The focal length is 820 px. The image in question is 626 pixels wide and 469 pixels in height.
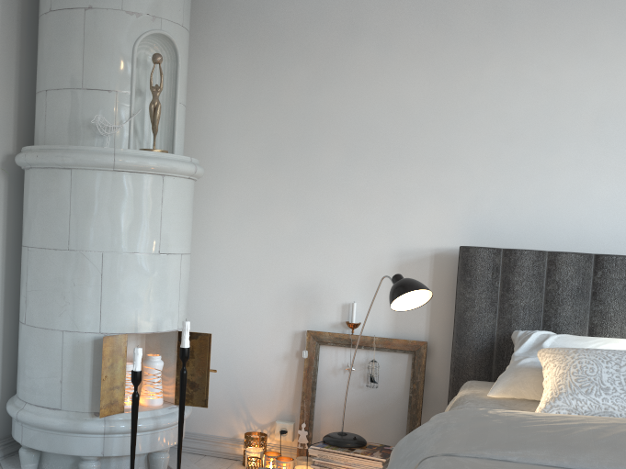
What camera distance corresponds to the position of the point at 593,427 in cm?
217

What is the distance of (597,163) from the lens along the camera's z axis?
3.35 metres

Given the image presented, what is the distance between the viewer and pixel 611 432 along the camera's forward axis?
2.11 metres

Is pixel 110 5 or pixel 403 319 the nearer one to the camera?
pixel 110 5

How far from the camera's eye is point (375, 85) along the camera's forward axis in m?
3.58

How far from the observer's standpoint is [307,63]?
144 inches

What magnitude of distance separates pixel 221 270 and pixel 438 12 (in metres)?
1.46

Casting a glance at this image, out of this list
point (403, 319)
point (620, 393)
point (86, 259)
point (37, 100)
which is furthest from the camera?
point (403, 319)

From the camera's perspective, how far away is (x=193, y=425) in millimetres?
3777

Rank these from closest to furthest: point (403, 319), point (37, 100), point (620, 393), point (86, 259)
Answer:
point (620, 393)
point (86, 259)
point (37, 100)
point (403, 319)

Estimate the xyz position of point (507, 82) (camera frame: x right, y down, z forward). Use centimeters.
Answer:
(79, -62, 344)

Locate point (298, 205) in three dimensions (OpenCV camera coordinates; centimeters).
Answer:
(-7, -13, 366)

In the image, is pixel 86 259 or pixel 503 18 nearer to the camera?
pixel 86 259

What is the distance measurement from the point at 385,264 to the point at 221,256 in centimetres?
76

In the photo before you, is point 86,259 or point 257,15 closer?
point 86,259

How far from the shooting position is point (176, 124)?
3337 mm

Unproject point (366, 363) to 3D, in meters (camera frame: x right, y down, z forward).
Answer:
(0.23, 0.57, 3.57)

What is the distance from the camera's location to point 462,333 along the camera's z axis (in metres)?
3.31

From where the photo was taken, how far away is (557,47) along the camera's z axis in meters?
3.39

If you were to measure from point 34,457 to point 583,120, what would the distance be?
8.54 ft

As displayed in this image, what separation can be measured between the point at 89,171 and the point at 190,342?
2.66 feet

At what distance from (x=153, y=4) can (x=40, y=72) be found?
1.74ft

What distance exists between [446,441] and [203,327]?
6.04 feet
